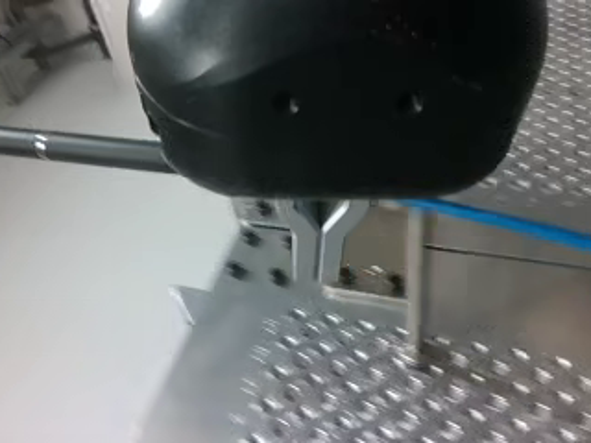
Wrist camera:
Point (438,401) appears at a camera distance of 284 mm.
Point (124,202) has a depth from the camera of 1537 mm.
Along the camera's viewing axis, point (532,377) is 289 mm out.
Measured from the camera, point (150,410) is 298 mm away.
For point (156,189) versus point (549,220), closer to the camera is point (549,220).
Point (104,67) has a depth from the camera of 2086 mm.
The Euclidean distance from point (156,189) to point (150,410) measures 1312 mm.
